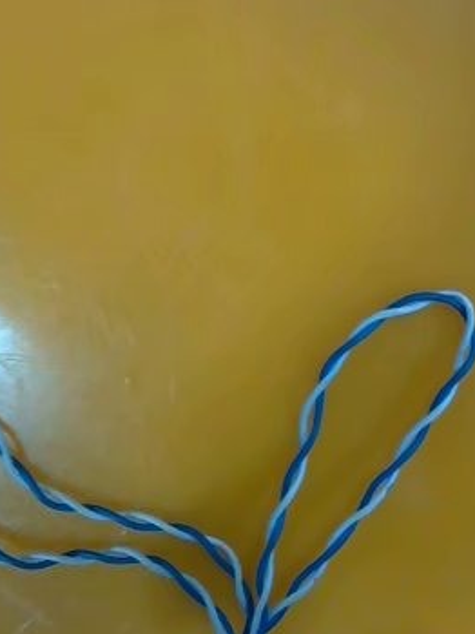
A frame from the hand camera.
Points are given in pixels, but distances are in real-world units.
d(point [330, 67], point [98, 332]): 0.053 m.
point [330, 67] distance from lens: 0.103 m.
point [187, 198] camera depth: 0.108 m.
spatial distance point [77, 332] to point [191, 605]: 0.051 m.
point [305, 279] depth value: 0.109 m.
